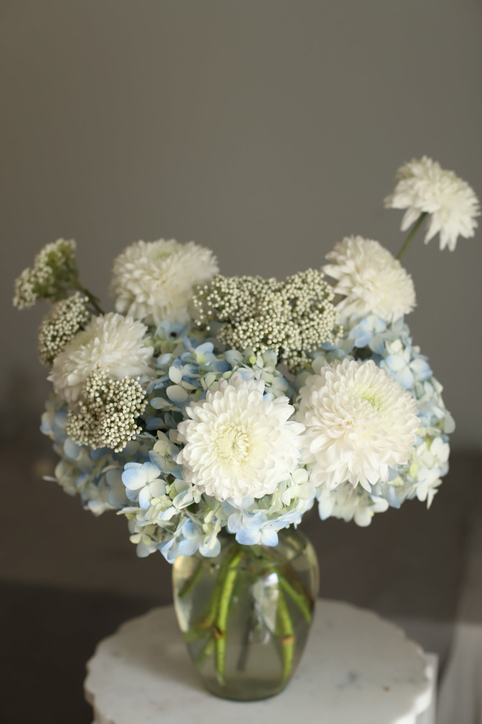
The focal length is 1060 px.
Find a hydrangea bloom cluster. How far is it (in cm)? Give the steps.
Pixel: (428, 429)
Edges: (383, 319), (393, 506)
Size in the image = √((393 − 383)² + (506 − 319)²) = 187 px
True size ≈ 15.5 cm
Depth = focal length × true size / size in the image = 1060 × 15.5 / 187 = 87.9 cm
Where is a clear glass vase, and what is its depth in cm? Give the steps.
Pixel: (248, 614)
Edges: (222, 696), (281, 531)
Size in the image = √((281 − 222)² + (696 − 531)²) = 175 px
True size ≈ 15.2 cm
Depth = focal length × true size / size in the image = 1060 × 15.2 / 175 = 92.1 cm
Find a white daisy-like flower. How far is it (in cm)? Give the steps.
Pixel: (355, 423)
Edges: (354, 486), (357, 363)
Size in the image = √((357 − 354)² + (486 − 363)²) = 123 px
True size ≈ 8.9 cm
Depth = focal length × true size / size in the image = 1060 × 8.9 / 123 = 76.7 cm
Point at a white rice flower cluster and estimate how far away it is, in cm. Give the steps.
Pixel: (271, 314)
Edges: (193, 303), (336, 321)
Size in the image = √((336 − 193)² + (321 − 303)²) = 144 px
True size ≈ 11.5 cm
Depth = focal length × true size / size in the image = 1060 × 11.5 / 144 = 84.7 cm
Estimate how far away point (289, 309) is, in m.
0.837
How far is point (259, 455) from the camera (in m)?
0.749
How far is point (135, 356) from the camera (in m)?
0.836
